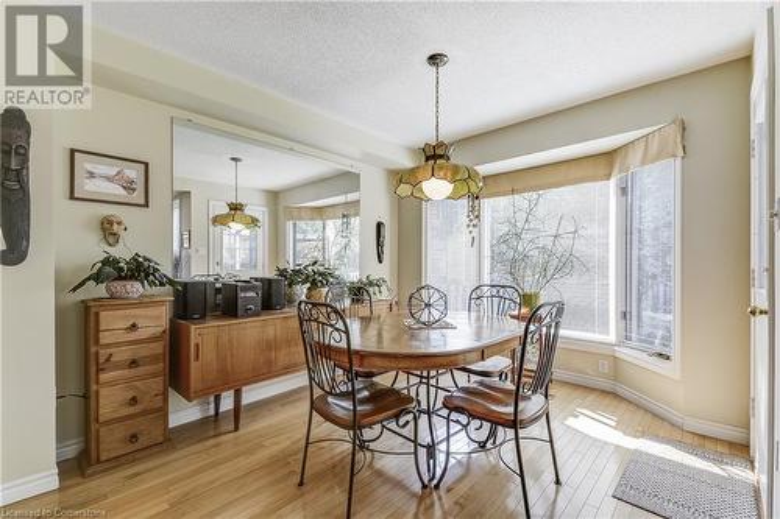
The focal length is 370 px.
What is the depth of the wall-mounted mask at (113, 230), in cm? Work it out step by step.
Edges: (113, 214), (113, 247)
Real size ~ 21.4 cm
Apparent size = 247 - 214 = 33 px
Distance = focal length * real size / apparent size = 370 * 21.4 / 33 = 239.9 cm
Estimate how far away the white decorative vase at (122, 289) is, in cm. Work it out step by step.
Edges: (105, 289), (144, 289)
Real size ~ 23.9 cm
Apparent size = 144 - 105 = 39 px
Distance = focal length * real size / apparent size = 370 * 23.9 / 39 = 226.7 cm
